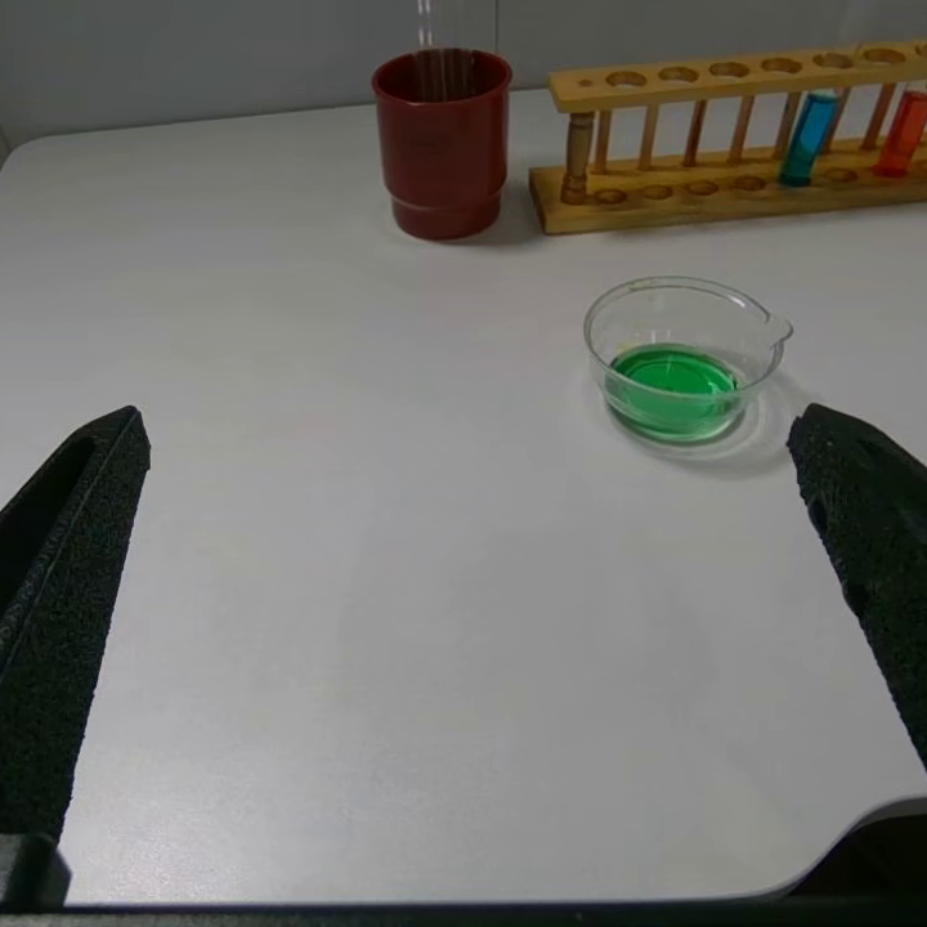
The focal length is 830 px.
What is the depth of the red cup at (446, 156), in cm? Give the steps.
Actual size: about 11.3 cm
Edge pixels: (440, 51), (451, 237)
Size in the image = sqrt((451 - 440)^2 + (237 - 51)^2) = 186 px
Depth = focal length * actual size / size in the image = 830 * 11.3 / 186 = 50.4 cm
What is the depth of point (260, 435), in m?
0.408
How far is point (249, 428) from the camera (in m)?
0.412
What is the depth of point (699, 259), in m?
0.483
